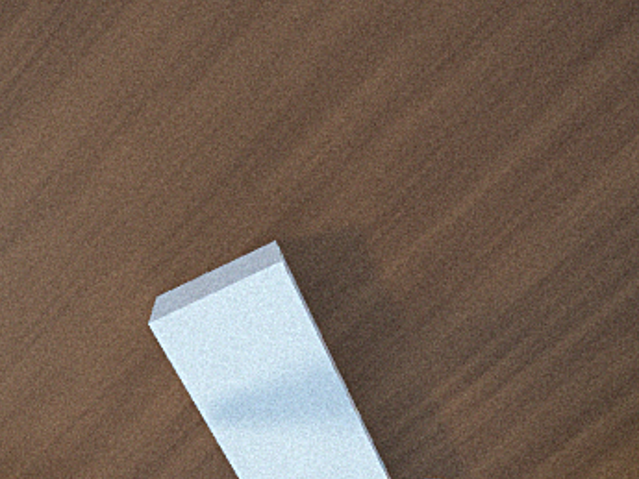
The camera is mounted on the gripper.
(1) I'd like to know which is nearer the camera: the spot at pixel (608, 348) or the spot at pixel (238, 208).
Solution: the spot at pixel (238, 208)
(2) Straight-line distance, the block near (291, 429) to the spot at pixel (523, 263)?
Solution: 8.5 centimetres
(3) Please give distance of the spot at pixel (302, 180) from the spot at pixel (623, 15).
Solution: 9.4 centimetres
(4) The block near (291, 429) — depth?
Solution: 17.4 centimetres
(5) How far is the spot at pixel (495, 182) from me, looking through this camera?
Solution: 18.7 centimetres
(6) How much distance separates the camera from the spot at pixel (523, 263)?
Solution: 19.5 centimetres
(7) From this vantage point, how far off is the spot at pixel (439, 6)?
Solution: 17.3 centimetres
